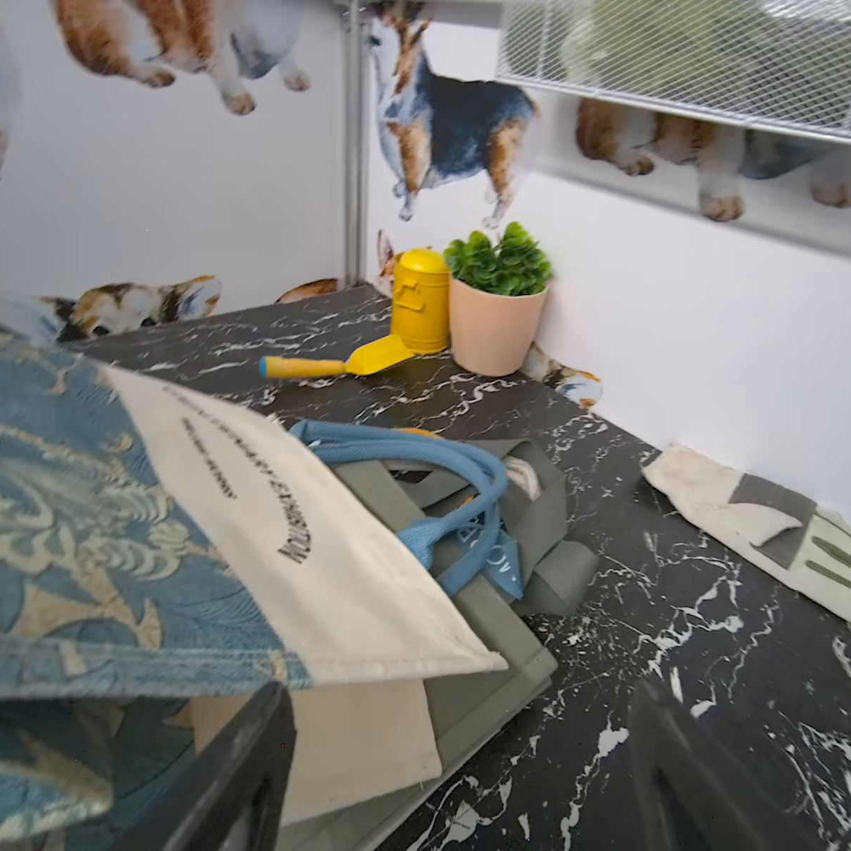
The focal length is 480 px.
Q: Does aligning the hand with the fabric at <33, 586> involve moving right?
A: No
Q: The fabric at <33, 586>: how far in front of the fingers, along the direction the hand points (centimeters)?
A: Roughly 4.0 centimeters
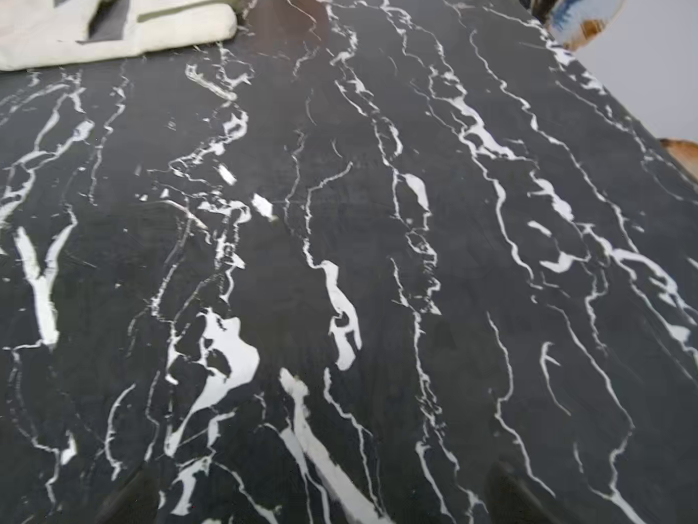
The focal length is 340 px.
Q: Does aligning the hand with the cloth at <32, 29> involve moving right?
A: No
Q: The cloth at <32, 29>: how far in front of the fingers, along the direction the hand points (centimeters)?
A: Roughly 26.2 centimeters
